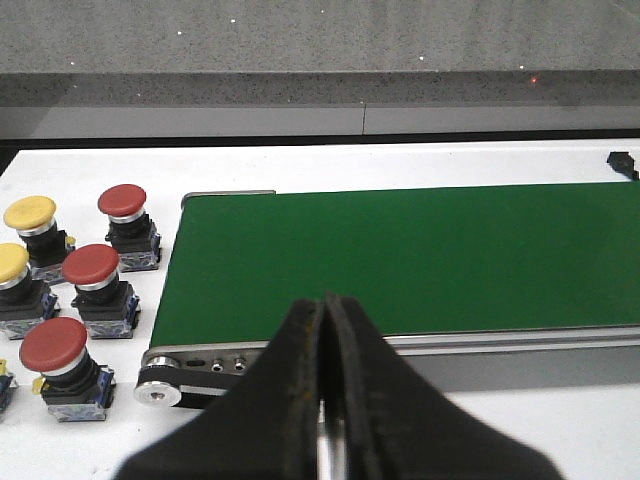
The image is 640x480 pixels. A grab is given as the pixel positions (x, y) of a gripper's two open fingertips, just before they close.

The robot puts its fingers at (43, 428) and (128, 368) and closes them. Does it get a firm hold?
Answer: No

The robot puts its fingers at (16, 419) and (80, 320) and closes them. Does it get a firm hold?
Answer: Yes

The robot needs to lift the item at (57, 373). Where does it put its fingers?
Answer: [[19, 395], [110, 339]]

